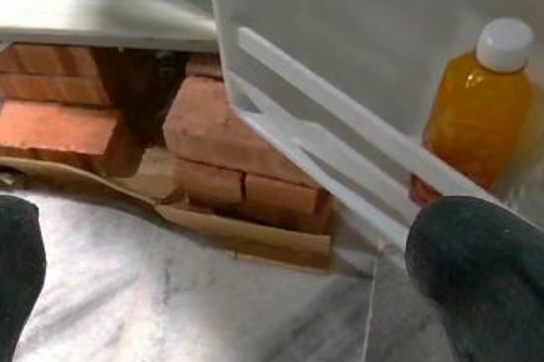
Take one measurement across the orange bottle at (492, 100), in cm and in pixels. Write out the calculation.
Actual size ~ 5.7 cm
Opposite edges: (442, 82), (527, 113)
Size in the image = sqrt((527 - 442)**2 + (113 - 82)**2) = 90 px
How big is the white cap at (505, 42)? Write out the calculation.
Actual size ~ 3.2 cm
Opposite edges: (498, 72), (511, 18)
Size in the image = sqrt((511 - 498)**2 + (72 - 18)**2) = 56 px
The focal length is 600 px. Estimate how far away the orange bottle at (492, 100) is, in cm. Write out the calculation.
Distance = focal length * actual size / size in the image = 600 * 5.7 / 90 = 38.0 cm
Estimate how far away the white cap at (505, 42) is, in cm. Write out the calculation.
Distance = focal length * actual size / size in the image = 600 * 3.2 / 56 = 34.3 cm
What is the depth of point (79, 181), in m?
0.925
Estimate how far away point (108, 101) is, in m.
0.926
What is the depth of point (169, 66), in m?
1.024
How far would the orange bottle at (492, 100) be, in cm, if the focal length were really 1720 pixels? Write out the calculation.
Distance = focal length * actual size / size in the image = 1720 * 5.7 / 90 = 108.9 cm
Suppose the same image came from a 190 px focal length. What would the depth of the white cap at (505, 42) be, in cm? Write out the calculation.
Distance = focal length * actual size / size in the image = 190 * 3.2 / 56 = 10.9 cm
